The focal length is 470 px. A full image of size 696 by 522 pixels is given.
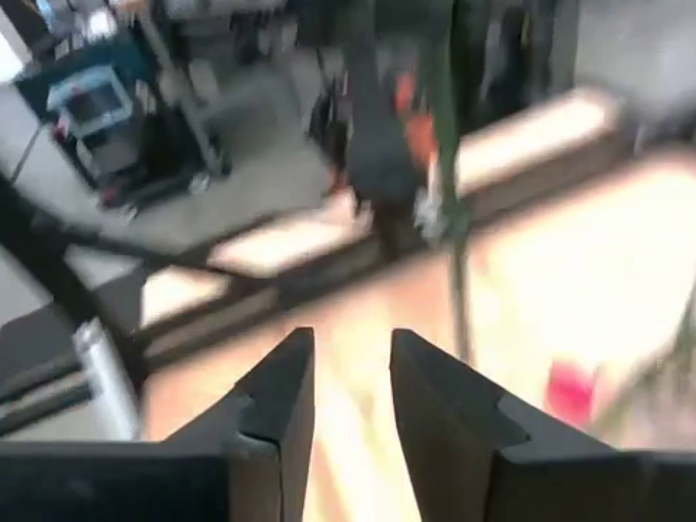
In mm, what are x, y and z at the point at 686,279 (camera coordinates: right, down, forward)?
(338, 18, 496)

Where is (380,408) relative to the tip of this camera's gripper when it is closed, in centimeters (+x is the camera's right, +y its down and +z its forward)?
(2.9, 12.4, 34.9)

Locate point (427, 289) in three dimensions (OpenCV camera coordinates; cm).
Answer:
(9.1, 3.3, 56.1)

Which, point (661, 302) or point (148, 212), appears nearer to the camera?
point (661, 302)

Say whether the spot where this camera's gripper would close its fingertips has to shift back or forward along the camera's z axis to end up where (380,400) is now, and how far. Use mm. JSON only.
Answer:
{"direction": "forward", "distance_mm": 355}

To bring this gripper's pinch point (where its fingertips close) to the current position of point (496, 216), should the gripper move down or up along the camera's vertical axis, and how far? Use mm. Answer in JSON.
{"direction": "up", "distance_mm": 76}

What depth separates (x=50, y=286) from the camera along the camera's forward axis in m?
0.445

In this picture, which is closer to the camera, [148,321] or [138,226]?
[148,321]

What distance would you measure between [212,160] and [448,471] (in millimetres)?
2692

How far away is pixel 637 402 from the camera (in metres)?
0.414

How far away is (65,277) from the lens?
0.450m

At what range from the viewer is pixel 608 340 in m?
0.463

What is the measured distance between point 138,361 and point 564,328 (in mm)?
474

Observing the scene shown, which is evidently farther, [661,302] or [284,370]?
[661,302]

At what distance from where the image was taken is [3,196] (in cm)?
38.2

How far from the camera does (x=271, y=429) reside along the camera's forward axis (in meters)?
0.060

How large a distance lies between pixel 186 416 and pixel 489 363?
323 millimetres

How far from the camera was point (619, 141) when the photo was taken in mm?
659

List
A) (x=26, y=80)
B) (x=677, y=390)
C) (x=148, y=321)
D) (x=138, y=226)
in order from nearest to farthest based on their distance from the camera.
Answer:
(x=677, y=390) → (x=148, y=321) → (x=26, y=80) → (x=138, y=226)

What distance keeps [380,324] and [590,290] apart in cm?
22.2

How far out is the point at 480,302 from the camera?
530 mm

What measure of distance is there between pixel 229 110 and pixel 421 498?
3.291m

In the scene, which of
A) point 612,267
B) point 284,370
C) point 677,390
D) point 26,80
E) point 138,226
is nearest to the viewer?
point 284,370

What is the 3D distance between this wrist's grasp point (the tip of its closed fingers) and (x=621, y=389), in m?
0.404

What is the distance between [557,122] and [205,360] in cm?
62.6

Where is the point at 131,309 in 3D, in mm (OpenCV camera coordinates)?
(-302, 68, 631)

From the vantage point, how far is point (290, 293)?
0.579 metres
